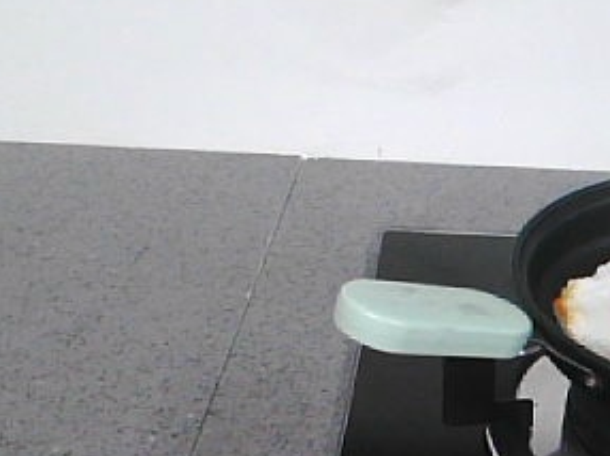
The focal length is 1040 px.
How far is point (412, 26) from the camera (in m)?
0.619
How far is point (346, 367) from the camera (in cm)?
47.9
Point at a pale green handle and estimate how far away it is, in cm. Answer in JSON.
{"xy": [391, 316], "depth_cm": 29.9}
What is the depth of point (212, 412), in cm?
44.7
